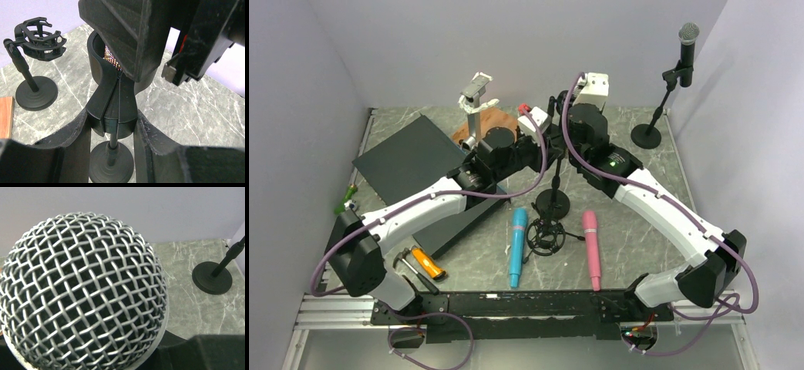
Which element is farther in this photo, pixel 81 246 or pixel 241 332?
pixel 241 332

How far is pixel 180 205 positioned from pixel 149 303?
550 millimetres

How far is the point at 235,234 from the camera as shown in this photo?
26.48 inches

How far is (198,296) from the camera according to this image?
1.827 feet

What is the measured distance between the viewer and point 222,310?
539 mm

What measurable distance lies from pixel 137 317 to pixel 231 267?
648 mm

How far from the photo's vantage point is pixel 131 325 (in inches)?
2.45

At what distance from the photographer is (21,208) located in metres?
0.476

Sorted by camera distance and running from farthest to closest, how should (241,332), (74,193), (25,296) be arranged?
(241,332) > (74,193) > (25,296)

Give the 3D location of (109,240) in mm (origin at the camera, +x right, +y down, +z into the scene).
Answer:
(-5, -14, 70)

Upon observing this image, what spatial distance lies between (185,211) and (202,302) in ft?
0.872

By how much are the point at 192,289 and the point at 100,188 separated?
14.79 inches

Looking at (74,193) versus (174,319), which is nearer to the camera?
(74,193)

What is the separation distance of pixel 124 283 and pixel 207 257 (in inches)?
25.08

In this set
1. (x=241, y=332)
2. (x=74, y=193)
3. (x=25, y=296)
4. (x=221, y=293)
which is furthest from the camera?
(x=221, y=293)

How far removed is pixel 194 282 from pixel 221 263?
0.298 feet

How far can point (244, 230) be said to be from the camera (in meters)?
0.633

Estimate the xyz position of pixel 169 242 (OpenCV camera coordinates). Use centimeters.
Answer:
(15.6, -12.3, 66.3)

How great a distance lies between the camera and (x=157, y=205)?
21.20 inches

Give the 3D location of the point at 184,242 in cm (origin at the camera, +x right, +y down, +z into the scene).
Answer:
(20.6, -12.1, 66.6)

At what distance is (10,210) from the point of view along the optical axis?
476 mm

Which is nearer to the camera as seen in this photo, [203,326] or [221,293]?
[203,326]

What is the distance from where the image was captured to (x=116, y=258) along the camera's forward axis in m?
0.067
